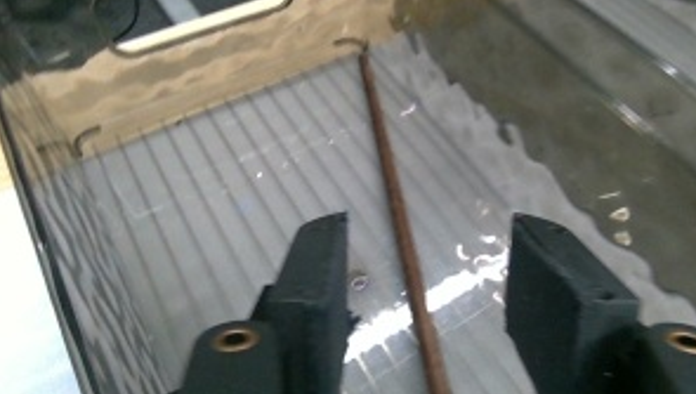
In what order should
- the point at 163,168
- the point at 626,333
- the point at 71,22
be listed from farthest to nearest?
the point at 163,168 → the point at 71,22 → the point at 626,333

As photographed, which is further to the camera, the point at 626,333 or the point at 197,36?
the point at 197,36

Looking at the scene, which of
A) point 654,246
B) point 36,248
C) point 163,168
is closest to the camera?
point 36,248

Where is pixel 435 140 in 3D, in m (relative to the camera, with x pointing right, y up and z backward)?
(0.041, 0.026, -0.238)

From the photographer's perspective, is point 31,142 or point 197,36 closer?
point 31,142

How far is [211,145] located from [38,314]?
96 mm

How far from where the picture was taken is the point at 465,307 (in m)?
0.19

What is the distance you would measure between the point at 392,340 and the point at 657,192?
100 mm

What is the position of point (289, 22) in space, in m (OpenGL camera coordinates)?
(-0.028, 0.084, -0.254)

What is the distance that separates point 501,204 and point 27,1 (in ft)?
0.64

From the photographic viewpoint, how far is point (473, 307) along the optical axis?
19.0cm

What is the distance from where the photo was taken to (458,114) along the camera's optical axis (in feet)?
0.74

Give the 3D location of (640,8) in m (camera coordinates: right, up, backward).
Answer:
(0.179, 0.116, -0.306)

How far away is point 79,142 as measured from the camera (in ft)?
0.78

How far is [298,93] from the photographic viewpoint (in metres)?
0.26

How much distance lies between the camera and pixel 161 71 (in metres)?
0.24

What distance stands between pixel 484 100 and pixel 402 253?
0.07 meters

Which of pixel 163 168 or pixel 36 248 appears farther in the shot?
pixel 163 168

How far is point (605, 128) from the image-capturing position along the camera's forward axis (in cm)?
15.7

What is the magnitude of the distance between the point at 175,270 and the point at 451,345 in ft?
0.36

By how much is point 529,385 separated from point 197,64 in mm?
199

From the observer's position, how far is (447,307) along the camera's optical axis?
7.49 inches

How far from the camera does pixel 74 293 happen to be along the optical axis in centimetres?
12.1
